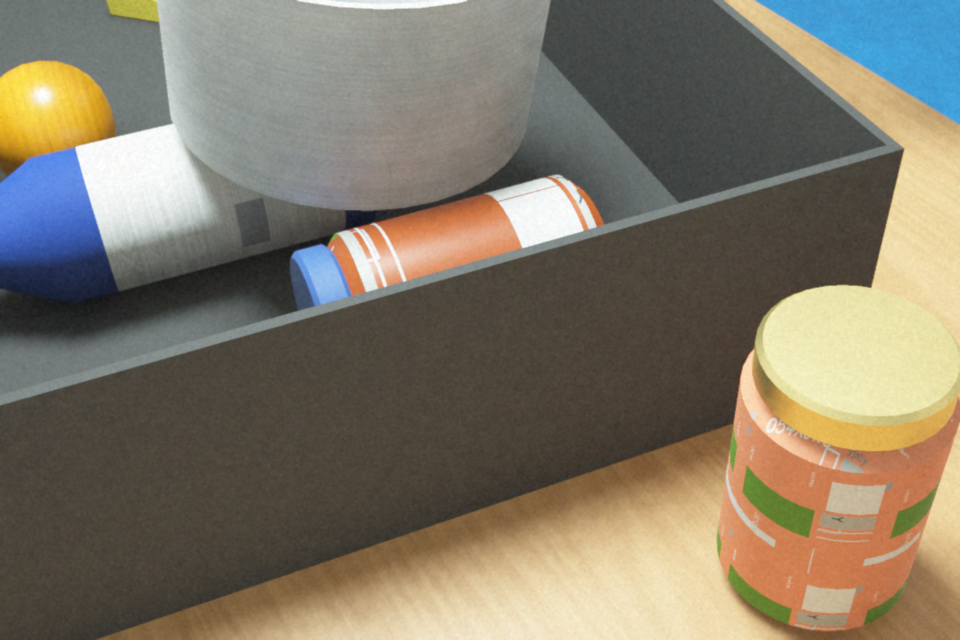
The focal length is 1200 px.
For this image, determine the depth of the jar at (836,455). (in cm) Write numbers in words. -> Thirty-six centimetres.
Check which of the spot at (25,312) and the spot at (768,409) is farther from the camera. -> The spot at (25,312).
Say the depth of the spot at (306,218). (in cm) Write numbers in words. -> Fifty-five centimetres.
